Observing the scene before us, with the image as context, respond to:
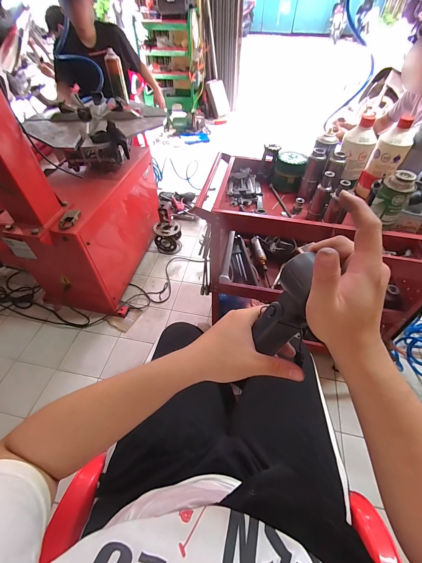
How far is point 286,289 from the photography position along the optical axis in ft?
0.965

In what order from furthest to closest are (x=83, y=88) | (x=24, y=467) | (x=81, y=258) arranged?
(x=83, y=88) → (x=81, y=258) → (x=24, y=467)

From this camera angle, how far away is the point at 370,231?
235 mm

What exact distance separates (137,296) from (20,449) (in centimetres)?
113.5

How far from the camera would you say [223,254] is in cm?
104.0

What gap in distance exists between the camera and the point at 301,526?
11.47 inches

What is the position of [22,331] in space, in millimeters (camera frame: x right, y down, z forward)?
(-948, 251, 1279)

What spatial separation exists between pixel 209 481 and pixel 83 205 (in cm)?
104.3

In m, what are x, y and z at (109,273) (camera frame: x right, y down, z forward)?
(-0.566, -0.047, 1.428)

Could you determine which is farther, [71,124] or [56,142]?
[71,124]

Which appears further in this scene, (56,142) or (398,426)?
(56,142)

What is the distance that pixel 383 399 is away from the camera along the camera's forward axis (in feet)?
0.803

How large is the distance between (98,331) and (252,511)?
3.740 ft

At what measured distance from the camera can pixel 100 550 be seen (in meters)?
0.238

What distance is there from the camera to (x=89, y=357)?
120.1cm

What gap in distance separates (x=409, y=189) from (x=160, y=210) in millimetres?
1216

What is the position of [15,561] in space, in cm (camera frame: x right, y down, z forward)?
(-16.0, 23.0, 20.9)

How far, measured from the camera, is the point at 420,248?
616mm

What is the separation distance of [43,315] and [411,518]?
153.9 cm

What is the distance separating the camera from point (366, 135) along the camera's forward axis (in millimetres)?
720

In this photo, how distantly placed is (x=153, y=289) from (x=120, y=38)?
2.158 metres

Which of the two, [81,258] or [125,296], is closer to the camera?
[81,258]

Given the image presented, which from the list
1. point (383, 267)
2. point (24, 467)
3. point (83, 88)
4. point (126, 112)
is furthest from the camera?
point (83, 88)
